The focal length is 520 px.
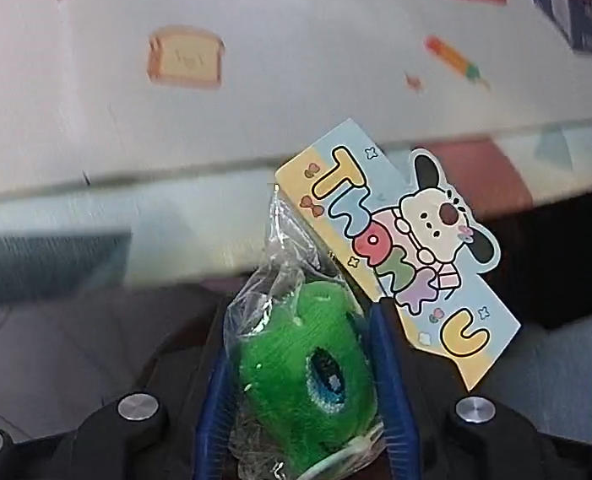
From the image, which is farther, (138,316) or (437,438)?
(138,316)

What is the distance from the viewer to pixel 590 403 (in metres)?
0.35

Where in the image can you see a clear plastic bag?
[299,366]

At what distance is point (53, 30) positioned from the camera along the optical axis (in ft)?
0.80

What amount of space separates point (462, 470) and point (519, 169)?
271 mm

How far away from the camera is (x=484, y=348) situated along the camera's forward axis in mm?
134

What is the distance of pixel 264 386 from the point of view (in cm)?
10.8

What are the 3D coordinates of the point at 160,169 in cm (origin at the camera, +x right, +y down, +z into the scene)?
(-6.0, -3.0, 22.4)

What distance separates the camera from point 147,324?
68.4 centimetres

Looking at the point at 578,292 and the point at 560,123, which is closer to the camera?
the point at 560,123

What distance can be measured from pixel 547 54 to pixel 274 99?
0.27 meters

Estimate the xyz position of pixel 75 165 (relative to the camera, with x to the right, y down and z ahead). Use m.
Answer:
(-0.096, -0.030, 0.211)

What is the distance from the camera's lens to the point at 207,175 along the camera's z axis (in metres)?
0.23

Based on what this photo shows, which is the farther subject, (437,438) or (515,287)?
(515,287)

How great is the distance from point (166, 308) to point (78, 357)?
0.14 meters

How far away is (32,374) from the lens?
0.60 meters

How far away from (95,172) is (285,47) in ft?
0.45

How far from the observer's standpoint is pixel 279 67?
0.28 m
